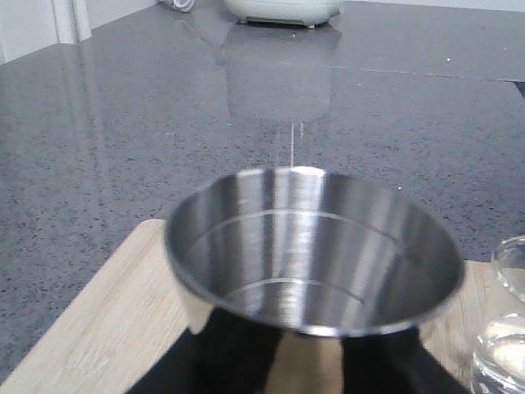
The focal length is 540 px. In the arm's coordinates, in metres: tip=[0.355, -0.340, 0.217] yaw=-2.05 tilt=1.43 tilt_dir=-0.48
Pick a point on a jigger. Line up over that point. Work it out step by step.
Jigger: at (298, 260)
Where the gripper would land: (295, 349)
Gap right in the image ≈ 0.001 m
Gap up in the image ≈ 0.009 m
Image right, in the arm's axes = (cos(yaw), sin(yaw)) = (cos(-2.05), sin(-2.05)) = (-0.461, -0.887)
Image up, in the arm's axes = (-sin(yaw), cos(yaw)) = (0.887, -0.461)
Move = gap right × image right + gap up × image up = 0.001 × (-0.461, -0.887) + 0.009 × (0.887, -0.461) = (0.008, -0.005) m
Target = tip + move = (0.355, -0.340) + (0.008, -0.005) = (0.363, -0.345) m
Length of the move = √(0.008² + (-0.005)²) = 0.009 m
Lined up to begin with (within 0.02 m)? 0.009 < 0.02, so yes
